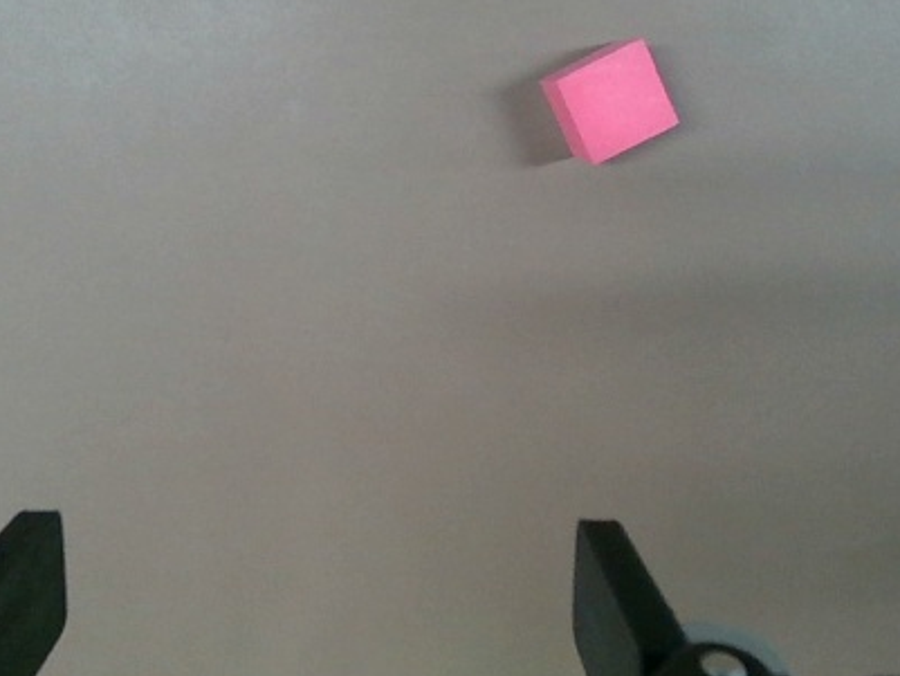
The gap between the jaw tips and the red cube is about 43.6 cm.
